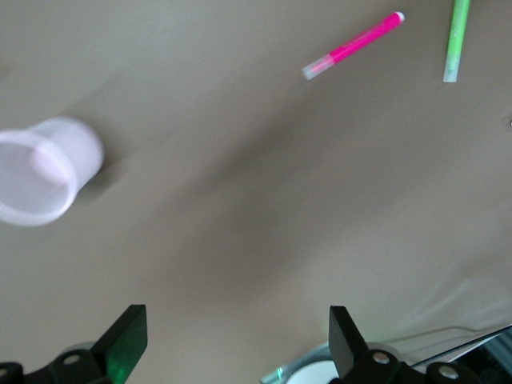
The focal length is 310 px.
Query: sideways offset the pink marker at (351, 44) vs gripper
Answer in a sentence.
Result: The left/right displacement of the pink marker at (351, 44) relative to the tool tip is 0.122 meters to the right.
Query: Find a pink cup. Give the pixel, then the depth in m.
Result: (39, 171), 0.370 meters
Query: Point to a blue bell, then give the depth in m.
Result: I can't tell, because I don't see any blue bell.
